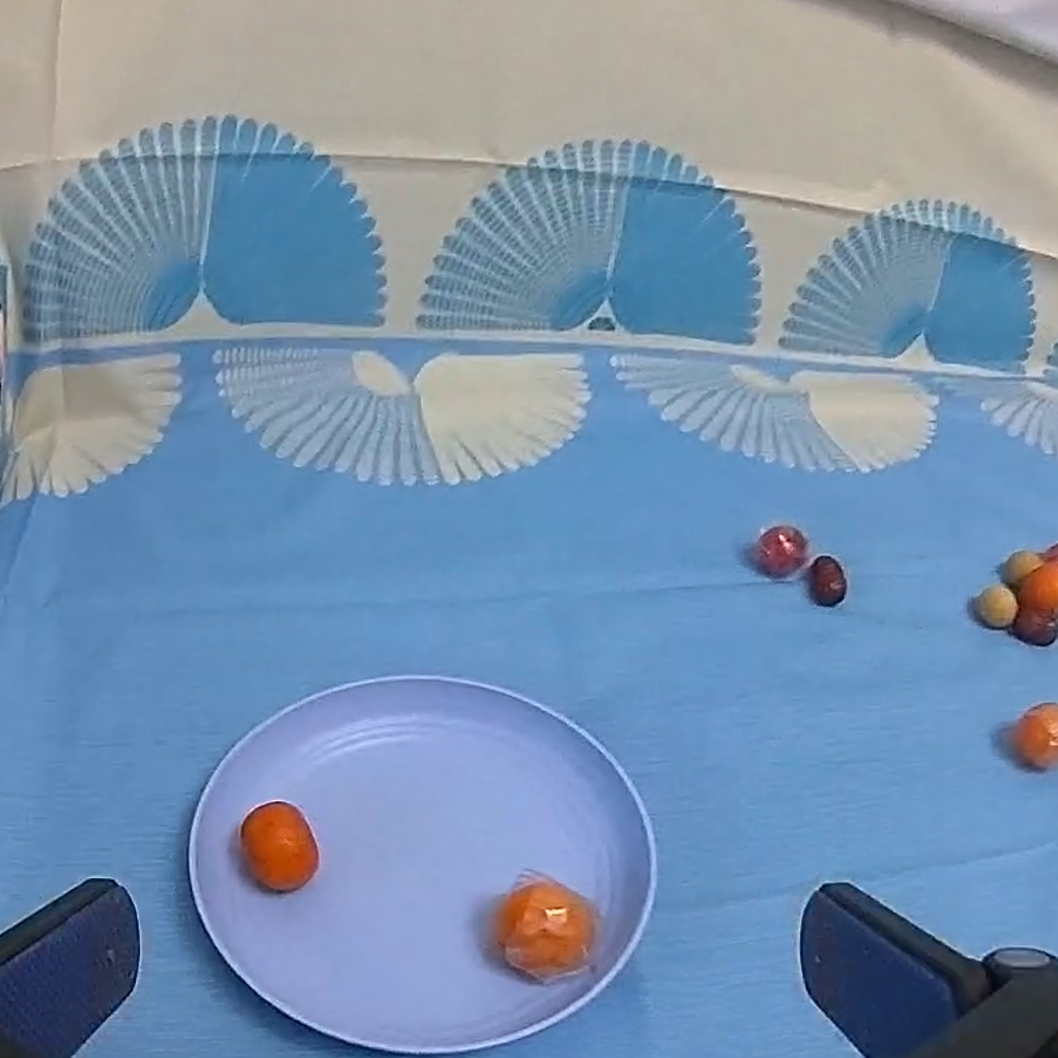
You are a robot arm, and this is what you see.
Would the pale blue plate go between two walls 10 cm apart?
Answer: no
Of the small orange at column 273, row 832 and the red fruit at column 784, row 548, which has the smaller depth?
Answer: The small orange sits closer.
